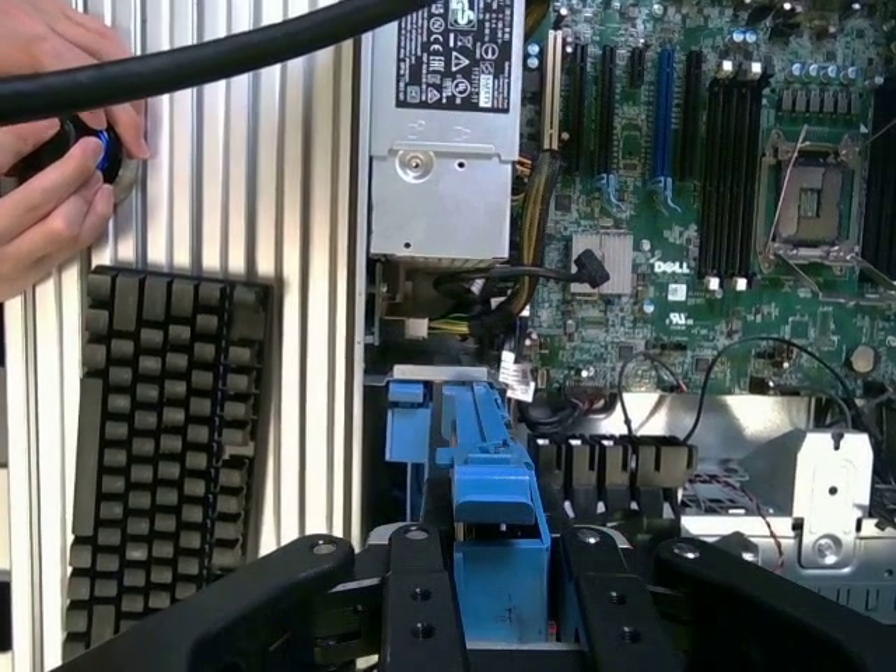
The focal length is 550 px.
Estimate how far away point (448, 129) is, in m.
0.244
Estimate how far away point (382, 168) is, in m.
0.244
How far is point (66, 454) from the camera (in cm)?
41.6
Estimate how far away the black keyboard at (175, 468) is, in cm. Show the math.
Physical span ≈ 12.1 cm
Endpoints: (77, 462), (253, 473)
Span in the image = √((253 − 77)² + (473 − 462)²) = 176 px
Distance = focal length × physical span / span in the image = 550 × 12.1 / 176 = 37.8 cm
